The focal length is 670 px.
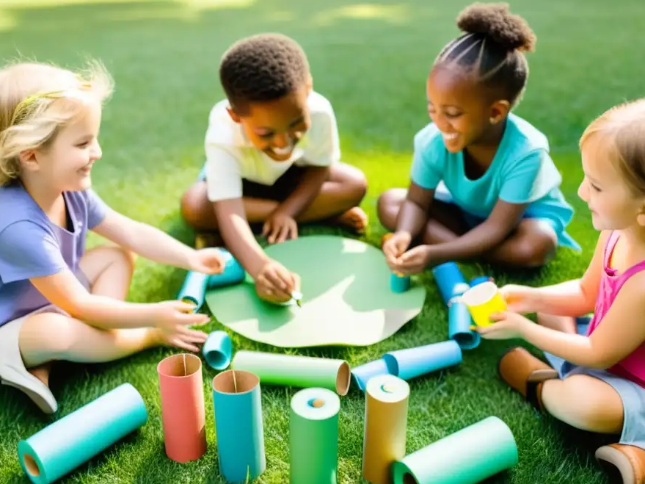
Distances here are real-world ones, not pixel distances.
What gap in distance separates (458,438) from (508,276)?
1.15m

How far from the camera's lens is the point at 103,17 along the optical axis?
8.12 metres

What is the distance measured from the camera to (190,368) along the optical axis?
1798mm

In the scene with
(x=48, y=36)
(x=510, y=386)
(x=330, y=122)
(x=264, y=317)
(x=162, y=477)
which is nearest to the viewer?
(x=162, y=477)

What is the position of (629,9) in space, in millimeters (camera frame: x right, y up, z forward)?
(3763, 2844, 8128)

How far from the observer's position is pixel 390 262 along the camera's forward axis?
2.49 m

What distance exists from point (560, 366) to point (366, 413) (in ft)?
2.42

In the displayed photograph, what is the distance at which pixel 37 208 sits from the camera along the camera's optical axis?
6.72 ft

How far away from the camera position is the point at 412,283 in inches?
105

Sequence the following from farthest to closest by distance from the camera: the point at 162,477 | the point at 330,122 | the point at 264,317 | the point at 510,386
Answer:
the point at 330,122, the point at 264,317, the point at 510,386, the point at 162,477

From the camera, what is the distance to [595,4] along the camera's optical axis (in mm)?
8549

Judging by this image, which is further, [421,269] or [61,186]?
[421,269]

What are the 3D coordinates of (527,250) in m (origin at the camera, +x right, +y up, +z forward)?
(0.81, -0.03, 2.63)

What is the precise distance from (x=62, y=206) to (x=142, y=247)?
0.36m

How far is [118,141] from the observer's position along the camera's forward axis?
13.8 feet

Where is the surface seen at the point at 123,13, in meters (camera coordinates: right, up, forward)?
(-2.49, 2.86, 8.43)

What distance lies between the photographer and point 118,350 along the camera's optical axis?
7.21 feet

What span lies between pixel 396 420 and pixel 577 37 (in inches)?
236

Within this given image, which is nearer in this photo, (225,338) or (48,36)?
(225,338)

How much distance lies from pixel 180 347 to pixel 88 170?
667mm

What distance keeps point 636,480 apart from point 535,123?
3.01 metres

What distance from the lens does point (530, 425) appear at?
1931 millimetres

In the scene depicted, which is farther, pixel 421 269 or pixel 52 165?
pixel 421 269
